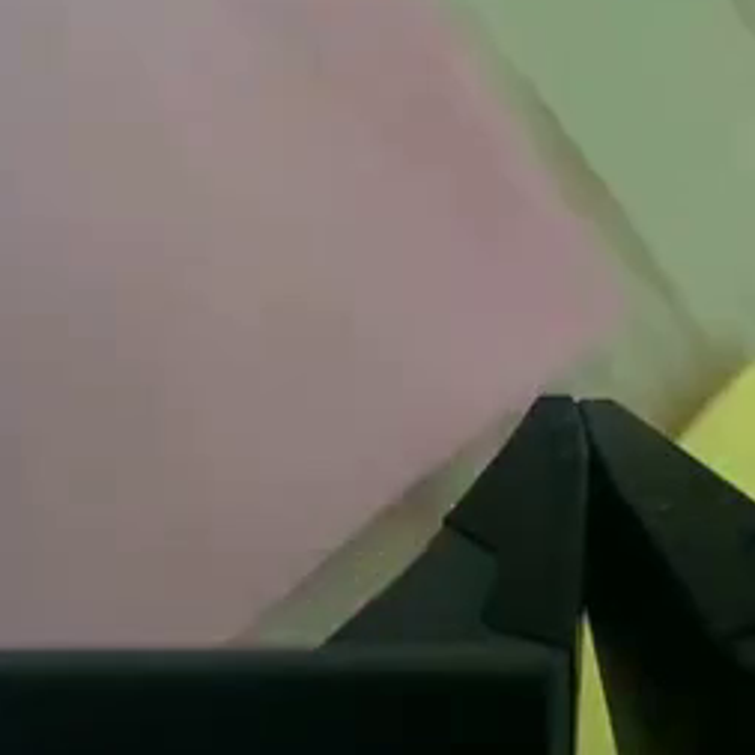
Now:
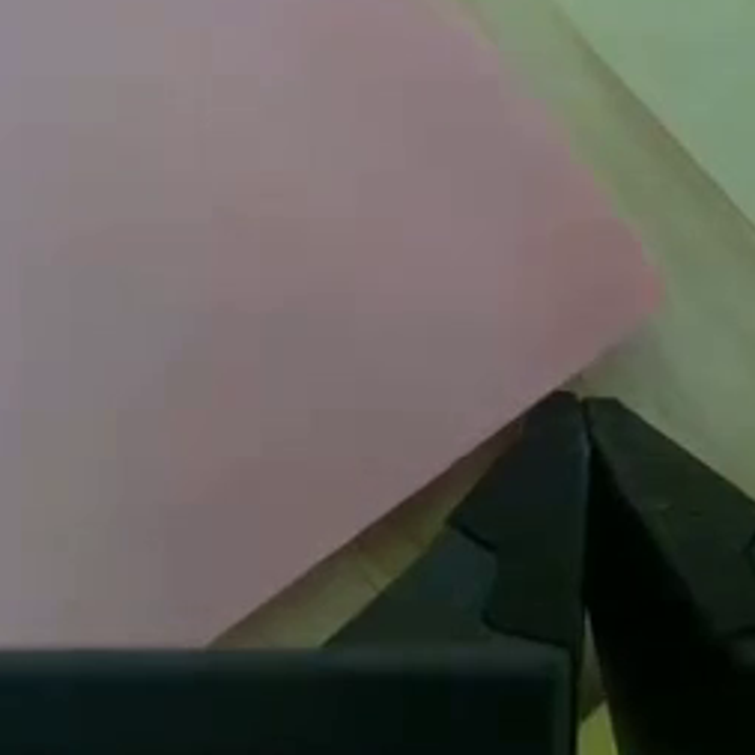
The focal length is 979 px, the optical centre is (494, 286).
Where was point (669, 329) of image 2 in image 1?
[573, 303]
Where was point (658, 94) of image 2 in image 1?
[561, 111]
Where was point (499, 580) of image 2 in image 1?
on the gripper
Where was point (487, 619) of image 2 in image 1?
on the gripper
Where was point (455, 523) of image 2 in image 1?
on the gripper
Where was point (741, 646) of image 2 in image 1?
on the gripper
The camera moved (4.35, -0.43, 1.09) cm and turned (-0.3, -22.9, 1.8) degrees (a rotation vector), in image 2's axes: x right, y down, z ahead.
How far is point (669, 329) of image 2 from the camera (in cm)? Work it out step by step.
Same point in image 1: (573, 303)
Lens distortion: small
Without the rotation = (573, 303) rotated by (0.3, 22.9, -1.8) degrees = (1004, 290)
Parallax in x = 1004 - 669 = 335 px
Pixels from centre = 1004 - 494 = 510 px
Depth = (focal length * move right - pixels from centre * move ahead) / parallax = (979 * 4.35 - 510 * 1.09) / 335 = (4258.65 - 555.9) / 335 = 3702.75 / 335 = 11.1 cm
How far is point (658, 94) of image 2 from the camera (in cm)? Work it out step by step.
Same point in image 1: (561, 111)
Lens distortion: small
Without the rotation = (561, 111) rotated by (0.3, 22.9, -1.8) degrees = (982, 76)
Parallax in x = 982 - 658 = 324 px
Pixels from centre = 982 - 494 = 488 px
Depth = (focal length * move right - pixels from centre * move ahead) / parallax = (979 * 4.35 - 488 * 1.09) / 324 = (4258.65 - 531.92) / 324 = 3726.73 / 324 = 11.5 cm
